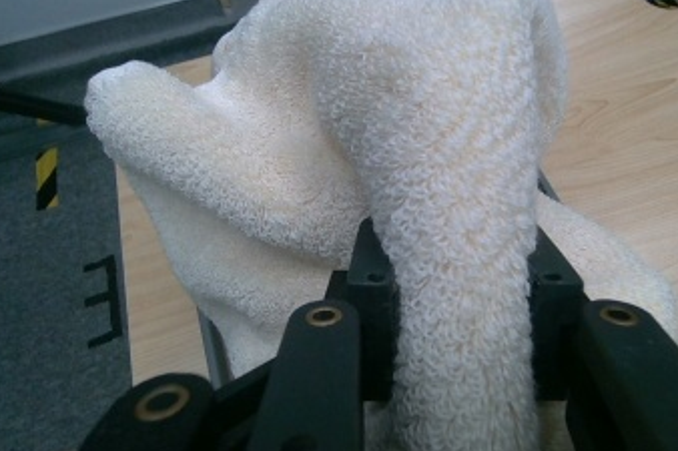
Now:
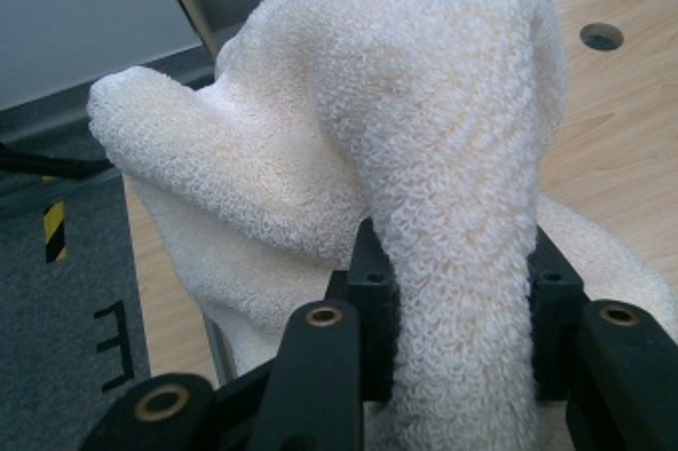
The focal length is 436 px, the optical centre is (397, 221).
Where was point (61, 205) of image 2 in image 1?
[54, 151]
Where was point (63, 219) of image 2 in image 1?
[56, 166]
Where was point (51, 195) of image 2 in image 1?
[44, 140]
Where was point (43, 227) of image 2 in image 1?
[34, 173]
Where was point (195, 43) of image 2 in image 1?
out of view
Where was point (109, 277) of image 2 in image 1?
[101, 230]
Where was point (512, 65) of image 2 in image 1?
moved
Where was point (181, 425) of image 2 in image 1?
on the gripper
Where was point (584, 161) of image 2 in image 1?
[640, 129]
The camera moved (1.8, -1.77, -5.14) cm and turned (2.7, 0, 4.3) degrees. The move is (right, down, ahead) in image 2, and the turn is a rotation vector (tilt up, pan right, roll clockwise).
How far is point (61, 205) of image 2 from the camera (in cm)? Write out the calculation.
In image 1: (54, 151)
Lens distortion: small
Corrected for the turn = (54, 151) rotated by (-2.7, 0, -4.3) degrees = (52, 198)
Parallax in x = 52 − 61 = -9 px, too small to triangulate
Depth by eye ≈ 120.5 cm
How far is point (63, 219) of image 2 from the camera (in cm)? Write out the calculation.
In image 1: (56, 166)
Lens distortion: small
Corrected for the turn = (56, 166) rotated by (-2.7, 0, -4.3) degrees = (55, 212)
Parallax in x = 55 − 63 = -8 px, too small to triangulate
Depth by eye ≈ 118.2 cm
